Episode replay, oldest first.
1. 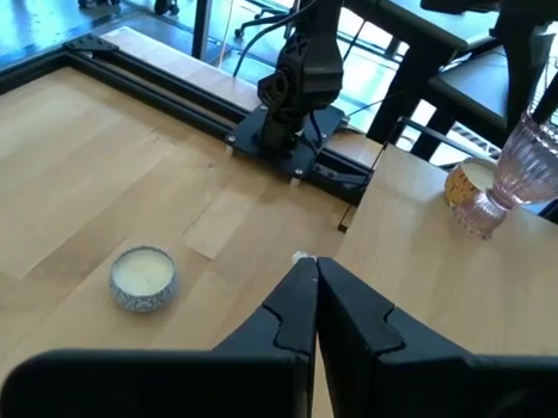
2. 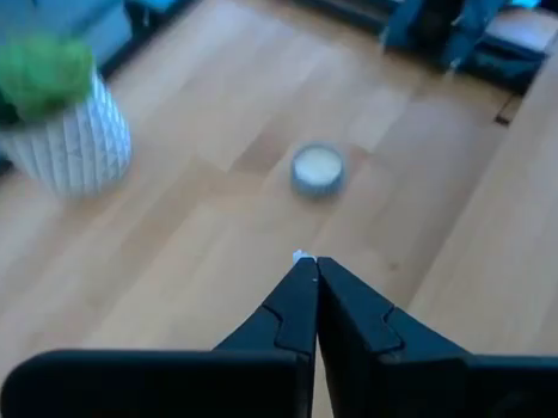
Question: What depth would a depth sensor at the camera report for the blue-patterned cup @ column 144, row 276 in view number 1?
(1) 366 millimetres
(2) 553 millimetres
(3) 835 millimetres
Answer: 1

